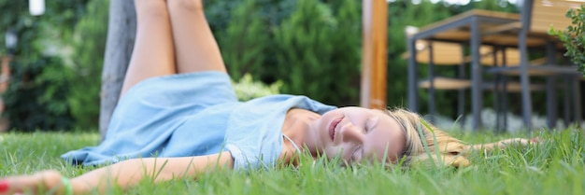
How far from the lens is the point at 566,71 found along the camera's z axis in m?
3.88

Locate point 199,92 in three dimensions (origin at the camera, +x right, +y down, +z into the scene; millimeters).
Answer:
(-380, -19, 2410)

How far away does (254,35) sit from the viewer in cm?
656

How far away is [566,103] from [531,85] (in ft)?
2.47

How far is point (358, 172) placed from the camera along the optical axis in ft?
4.13

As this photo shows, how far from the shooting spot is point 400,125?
5.38 ft

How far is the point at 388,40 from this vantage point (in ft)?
23.4

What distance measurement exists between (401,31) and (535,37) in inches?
106

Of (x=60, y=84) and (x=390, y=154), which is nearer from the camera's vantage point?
(x=390, y=154)

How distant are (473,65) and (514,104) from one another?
3.77m

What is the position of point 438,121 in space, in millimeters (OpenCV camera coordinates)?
(1678, 279, 6766)

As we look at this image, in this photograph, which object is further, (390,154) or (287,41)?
(287,41)

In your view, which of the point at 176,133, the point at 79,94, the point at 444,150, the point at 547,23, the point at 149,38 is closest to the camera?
the point at 444,150

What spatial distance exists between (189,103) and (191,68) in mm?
190

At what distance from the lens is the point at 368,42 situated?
14.0 ft

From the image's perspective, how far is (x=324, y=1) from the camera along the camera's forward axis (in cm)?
752

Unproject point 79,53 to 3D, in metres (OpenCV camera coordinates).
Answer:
(-2.39, -0.49, 6.64)

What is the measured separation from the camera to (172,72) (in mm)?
2527

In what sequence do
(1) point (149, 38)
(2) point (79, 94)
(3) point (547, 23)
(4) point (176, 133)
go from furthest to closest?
1. (2) point (79, 94)
2. (3) point (547, 23)
3. (1) point (149, 38)
4. (4) point (176, 133)

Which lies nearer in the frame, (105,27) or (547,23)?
(547,23)

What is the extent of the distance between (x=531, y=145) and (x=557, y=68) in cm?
246

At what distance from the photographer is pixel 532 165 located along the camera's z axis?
1423mm

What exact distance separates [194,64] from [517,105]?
594 cm
